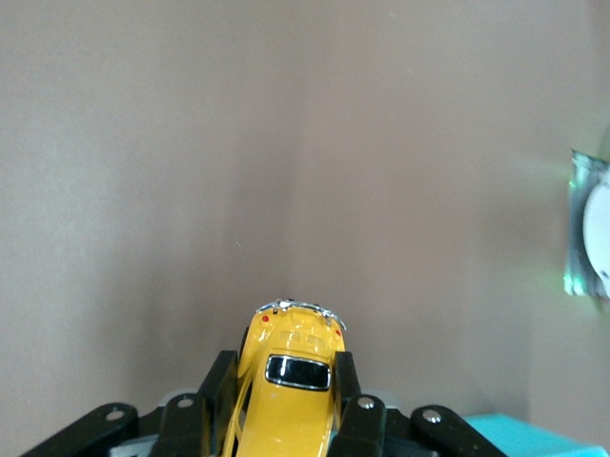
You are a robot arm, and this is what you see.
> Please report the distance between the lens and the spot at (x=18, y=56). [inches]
About 9.6 inches.
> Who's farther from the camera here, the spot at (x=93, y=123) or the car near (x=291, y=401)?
The spot at (x=93, y=123) sits farther back.
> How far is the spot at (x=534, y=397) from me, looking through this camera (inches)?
Its depth is about 17.4 inches.
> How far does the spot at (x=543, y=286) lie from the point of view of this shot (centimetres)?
45.8 centimetres, roughly.
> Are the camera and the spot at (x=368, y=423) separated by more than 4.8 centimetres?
Yes.
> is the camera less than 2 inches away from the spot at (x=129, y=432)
No.
